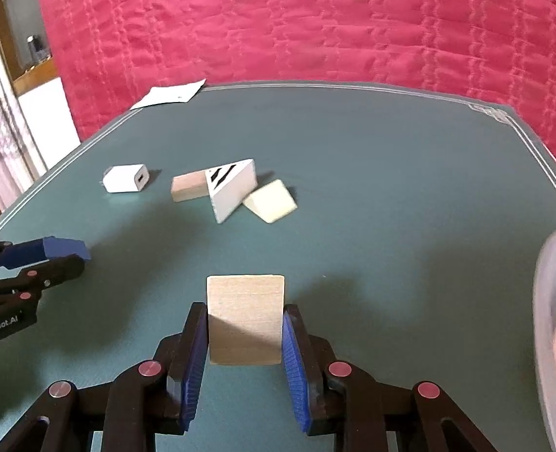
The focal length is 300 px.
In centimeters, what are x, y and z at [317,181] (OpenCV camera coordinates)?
(3.7, -4.1, 28.1)

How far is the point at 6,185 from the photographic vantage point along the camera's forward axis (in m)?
1.53

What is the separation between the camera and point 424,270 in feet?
0.63

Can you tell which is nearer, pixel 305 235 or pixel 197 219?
pixel 305 235

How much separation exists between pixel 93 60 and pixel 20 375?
2.753 feet

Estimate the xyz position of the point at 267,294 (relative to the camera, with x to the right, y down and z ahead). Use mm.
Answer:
(-4, 26, 113)

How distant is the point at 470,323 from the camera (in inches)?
6.14

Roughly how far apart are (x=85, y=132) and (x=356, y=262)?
1.00 m

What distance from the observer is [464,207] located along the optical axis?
23.5 cm

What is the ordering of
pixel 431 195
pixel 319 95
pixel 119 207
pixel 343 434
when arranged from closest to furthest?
1. pixel 343 434
2. pixel 431 195
3. pixel 119 207
4. pixel 319 95

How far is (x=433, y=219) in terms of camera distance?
0.23 m

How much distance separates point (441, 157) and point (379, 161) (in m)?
0.08

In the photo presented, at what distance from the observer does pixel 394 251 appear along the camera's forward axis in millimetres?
208

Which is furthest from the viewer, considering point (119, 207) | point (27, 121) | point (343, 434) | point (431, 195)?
point (27, 121)

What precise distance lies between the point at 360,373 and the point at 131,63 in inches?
32.20

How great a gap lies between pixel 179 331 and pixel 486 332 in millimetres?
197

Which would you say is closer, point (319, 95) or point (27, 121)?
point (319, 95)

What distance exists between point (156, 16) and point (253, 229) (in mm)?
628

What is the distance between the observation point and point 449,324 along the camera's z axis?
0.521 ft

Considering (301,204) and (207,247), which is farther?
(301,204)

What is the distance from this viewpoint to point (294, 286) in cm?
19.5

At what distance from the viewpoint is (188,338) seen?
3.48 inches

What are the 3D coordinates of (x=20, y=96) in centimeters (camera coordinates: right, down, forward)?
(-158.9, -85.0, 124.6)
